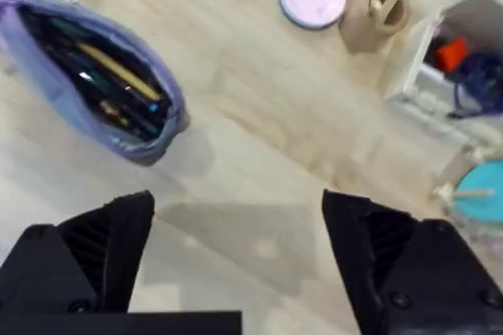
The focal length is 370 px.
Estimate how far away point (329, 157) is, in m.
0.441
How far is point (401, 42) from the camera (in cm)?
47.3
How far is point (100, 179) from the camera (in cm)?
39.1
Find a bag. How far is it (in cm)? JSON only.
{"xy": [94, 70], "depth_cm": 36.1}
